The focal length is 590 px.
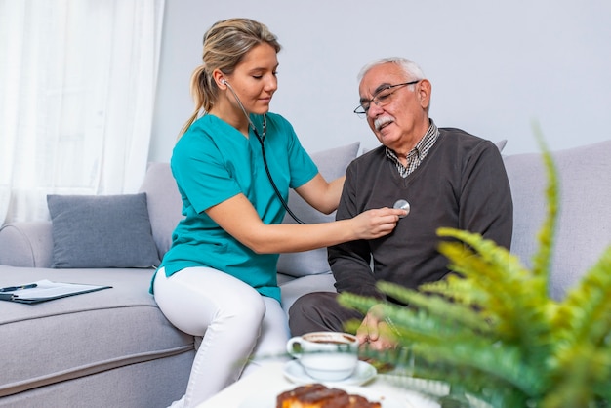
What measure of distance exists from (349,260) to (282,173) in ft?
1.13

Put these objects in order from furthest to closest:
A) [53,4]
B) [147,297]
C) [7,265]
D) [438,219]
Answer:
[53,4], [7,265], [147,297], [438,219]

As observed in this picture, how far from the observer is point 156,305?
68.7 inches

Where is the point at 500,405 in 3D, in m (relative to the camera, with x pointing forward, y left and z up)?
(0.42, -0.14, -0.14)

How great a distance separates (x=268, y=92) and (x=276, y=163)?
216 mm

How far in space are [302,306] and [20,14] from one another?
6.58ft

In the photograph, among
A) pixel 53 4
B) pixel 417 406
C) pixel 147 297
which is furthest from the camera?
pixel 53 4

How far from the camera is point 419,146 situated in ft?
5.16

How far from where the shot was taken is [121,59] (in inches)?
119

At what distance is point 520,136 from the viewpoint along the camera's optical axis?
6.89 ft

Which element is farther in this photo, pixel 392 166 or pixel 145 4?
pixel 145 4

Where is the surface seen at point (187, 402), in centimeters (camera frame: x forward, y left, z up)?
(148, 29, -49)

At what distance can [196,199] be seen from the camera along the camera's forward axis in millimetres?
1596

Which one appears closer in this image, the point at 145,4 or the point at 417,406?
the point at 417,406

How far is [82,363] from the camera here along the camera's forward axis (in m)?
1.52

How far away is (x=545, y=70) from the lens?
80.0 inches

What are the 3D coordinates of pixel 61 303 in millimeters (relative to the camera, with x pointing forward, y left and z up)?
(1562, 643, -261)

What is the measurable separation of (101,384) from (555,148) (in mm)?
1603

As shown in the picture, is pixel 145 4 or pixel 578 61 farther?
pixel 145 4

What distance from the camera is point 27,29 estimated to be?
8.74 feet

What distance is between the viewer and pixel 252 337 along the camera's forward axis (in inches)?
58.3

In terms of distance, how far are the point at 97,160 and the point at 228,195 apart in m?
1.61

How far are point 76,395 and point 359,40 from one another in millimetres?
1722
